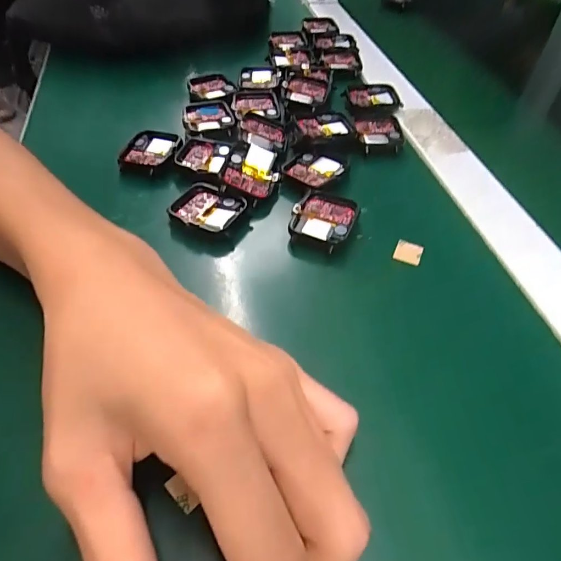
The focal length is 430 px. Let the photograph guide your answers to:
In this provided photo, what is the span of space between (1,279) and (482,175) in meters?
0.316

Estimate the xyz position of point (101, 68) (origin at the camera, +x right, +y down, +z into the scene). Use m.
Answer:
(-0.194, -0.230, 0.466)

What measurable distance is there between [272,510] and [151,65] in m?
0.446

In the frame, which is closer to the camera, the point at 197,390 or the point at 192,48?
the point at 197,390

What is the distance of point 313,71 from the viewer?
15.34 inches

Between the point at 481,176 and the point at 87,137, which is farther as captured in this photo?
the point at 87,137

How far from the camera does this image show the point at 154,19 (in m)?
0.398

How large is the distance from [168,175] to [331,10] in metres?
0.385

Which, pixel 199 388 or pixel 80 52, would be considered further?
pixel 80 52

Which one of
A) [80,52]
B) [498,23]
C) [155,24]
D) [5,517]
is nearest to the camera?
[5,517]

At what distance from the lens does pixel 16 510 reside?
171 millimetres

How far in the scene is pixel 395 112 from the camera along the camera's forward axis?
0.358 meters

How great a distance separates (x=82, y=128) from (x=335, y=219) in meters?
0.468

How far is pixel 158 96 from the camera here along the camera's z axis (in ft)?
1.565

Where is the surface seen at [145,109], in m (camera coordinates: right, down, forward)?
(-0.161, -0.205, 0.515)

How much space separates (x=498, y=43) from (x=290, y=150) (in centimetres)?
97.3

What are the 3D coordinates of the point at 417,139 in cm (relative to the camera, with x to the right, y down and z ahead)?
(10.7, -11.0, 33.7)

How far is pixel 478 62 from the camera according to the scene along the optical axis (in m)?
1.009

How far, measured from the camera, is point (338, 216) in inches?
10.56

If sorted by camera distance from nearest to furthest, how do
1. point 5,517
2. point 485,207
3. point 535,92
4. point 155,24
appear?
point 5,517 → point 485,207 → point 155,24 → point 535,92

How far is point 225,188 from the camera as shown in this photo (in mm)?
273

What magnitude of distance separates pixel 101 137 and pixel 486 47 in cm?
92.2

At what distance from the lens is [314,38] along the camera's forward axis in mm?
446
